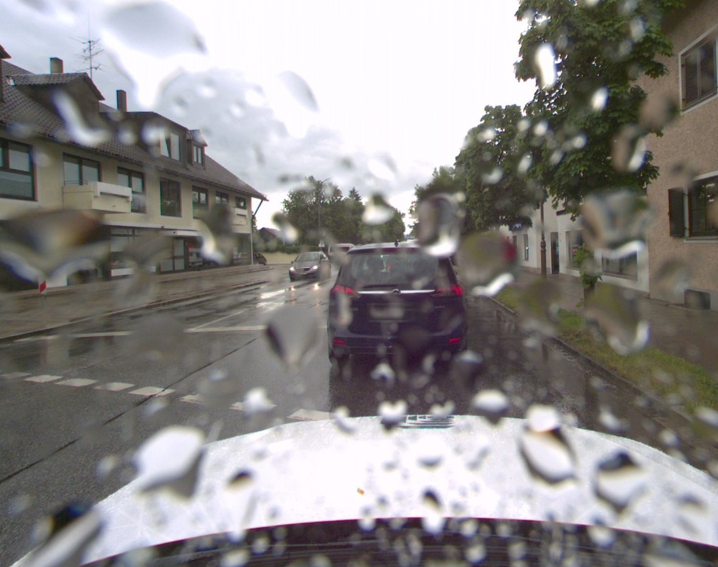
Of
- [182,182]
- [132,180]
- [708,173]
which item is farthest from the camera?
[182,182]

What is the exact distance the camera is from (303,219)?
55.9m

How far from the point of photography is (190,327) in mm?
10286

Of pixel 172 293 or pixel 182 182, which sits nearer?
pixel 172 293

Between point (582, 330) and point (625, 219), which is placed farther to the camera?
point (625, 219)

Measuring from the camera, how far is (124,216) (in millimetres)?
23711

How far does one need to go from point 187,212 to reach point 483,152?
70.5 feet

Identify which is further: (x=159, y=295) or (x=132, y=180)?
(x=132, y=180)

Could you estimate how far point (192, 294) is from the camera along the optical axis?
18.1m

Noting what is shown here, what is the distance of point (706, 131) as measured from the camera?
8.29 m

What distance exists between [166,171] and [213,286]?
26.7 ft

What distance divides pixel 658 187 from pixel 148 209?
79.8ft

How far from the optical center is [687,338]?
6.39 meters

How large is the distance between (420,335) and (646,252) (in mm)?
9377

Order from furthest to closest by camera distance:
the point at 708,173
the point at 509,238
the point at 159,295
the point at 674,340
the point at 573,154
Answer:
the point at 509,238 → the point at 159,295 → the point at 708,173 → the point at 674,340 → the point at 573,154

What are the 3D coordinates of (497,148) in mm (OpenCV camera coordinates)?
(4508, -4299, 13650)

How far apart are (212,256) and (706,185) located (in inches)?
1191

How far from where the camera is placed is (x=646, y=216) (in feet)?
36.5

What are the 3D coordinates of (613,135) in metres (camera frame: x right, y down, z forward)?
(3.37, -1.92, 5.41)

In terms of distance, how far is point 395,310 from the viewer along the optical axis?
17.5 feet

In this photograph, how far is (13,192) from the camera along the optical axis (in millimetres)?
18101

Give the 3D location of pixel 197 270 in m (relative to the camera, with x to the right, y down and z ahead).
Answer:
(-10.29, -0.95, 30.54)

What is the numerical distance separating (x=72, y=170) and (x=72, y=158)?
1.68 feet
